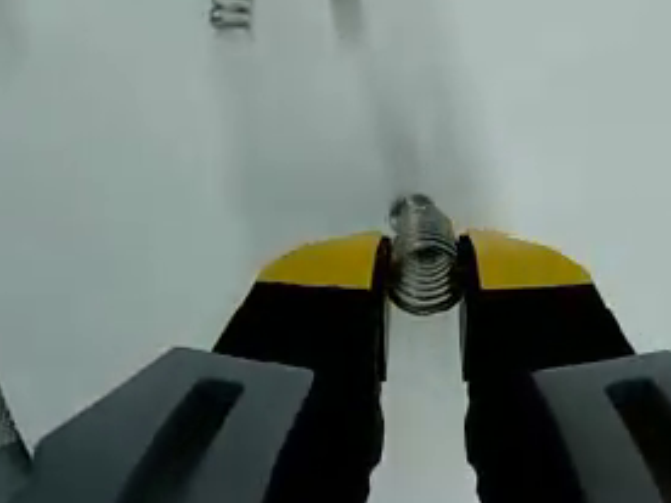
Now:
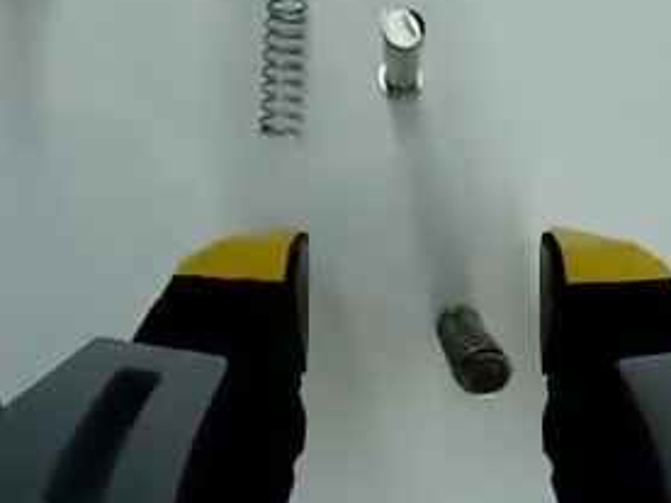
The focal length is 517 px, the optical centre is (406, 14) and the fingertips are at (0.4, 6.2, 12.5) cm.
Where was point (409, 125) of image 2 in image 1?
[349, 16]
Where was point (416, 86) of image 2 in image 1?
out of view
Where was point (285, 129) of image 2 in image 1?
[234, 23]
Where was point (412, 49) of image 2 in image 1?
out of view
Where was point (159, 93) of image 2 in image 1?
out of view
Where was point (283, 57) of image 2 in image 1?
out of view
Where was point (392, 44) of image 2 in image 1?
out of view
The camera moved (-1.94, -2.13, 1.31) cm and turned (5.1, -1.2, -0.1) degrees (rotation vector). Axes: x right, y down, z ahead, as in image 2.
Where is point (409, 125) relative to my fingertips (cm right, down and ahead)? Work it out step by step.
Same point in image 1: (349, 16)
Lens distortion: small
Corrected for the turn = (349, 16) rotated by (-5.1, 1.2, 0.1) degrees = (360, 62)
Disparity in y = 62 - 125 = -63 px
Pixels from centre = 62 - 14 = 48 px
Depth = (focal length * move down - pixels from centre * move ahead) / disparity = (517 * (-2.13) - 48 * 1.31) / (-63) = (-1101.21 - 62.88) / (-63) = -1164.09 / (-63) = 18.5 cm
Right of the camera = (x - centre x) * depth / focal length = (409 - 406) * 18.5 / 517 = 0.1 cm
Down from the camera = (y - centre y) * depth / focal length = (125 - 14) * 18.5 / 517 = 4.0 cm
Offset = (right, down, depth) - fingertips = (0.1, 4.0, 18.5) - (0.4, 6.2, 12.5) = (-0.3, -2.2, 6.0) cm
If I closed now, would that point be between the fingertips? no
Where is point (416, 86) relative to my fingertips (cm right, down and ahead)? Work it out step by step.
Same point in image 1: out of view, so can't triangulate
Depth by eye ≈ 18.6 cm
Right of the camera = (x - centre x) * depth / focal length = (416 - 406) * 18.6 / 517 = 0.4 cm
Down from the camera = (y - centre y) * depth / focal length = (86 - 14) * 18.6 / 517 = 2.6 cm
Offset = (right, down, depth) - fingertips = (0.4, 2.6, 18.6) - (0.4, 6.2, 12.5) = (0.0, -3.6, 6.1) cm
If I closed now, would that point be between the fingertips? no
